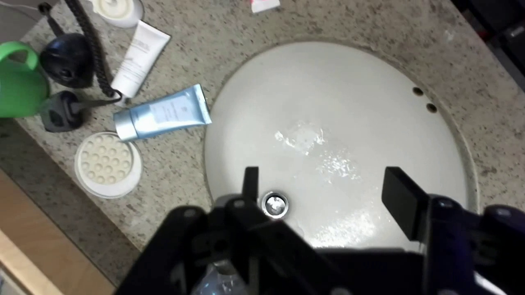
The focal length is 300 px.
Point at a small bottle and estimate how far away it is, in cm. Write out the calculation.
Location: (177, 112)
Edge pixels: (115, 129), (206, 103)
Size in the image = √((206 − 115)² + (129 − 103)²) = 95 px
Physical size ≈ 12.1 cm
Distance = focal length × physical size / size in the image = 300 × 12.1 / 95 = 38.2 cm
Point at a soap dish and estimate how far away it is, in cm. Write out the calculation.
Location: (108, 161)
Edge pixels: (74, 165), (142, 165)
Size in the image = 142 − 74 = 68 px
Physical size ≈ 9.1 cm
Distance = focal length × physical size / size in the image = 300 × 9.1 / 68 = 40.1 cm
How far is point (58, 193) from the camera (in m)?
0.383
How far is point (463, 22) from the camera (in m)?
0.396
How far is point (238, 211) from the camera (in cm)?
11.6
